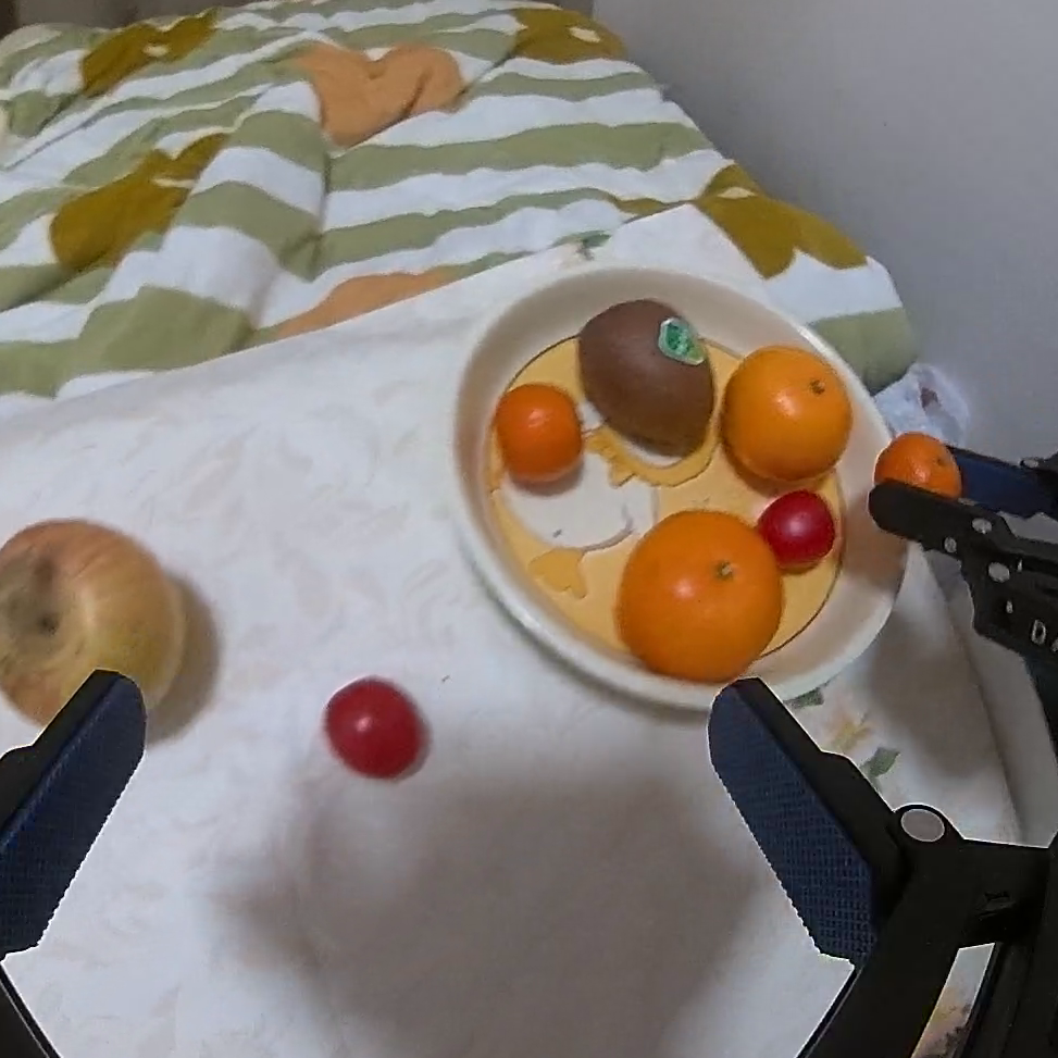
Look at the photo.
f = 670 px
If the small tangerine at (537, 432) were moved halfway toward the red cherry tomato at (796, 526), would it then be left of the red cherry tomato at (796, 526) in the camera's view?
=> yes
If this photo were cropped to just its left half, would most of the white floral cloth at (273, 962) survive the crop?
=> yes
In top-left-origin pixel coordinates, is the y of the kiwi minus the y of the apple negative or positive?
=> negative
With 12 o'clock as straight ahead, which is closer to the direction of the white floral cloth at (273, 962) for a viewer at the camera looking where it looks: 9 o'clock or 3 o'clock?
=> 9 o'clock
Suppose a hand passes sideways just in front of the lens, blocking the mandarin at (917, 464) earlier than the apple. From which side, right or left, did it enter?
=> right
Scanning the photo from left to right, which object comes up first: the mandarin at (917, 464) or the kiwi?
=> the kiwi
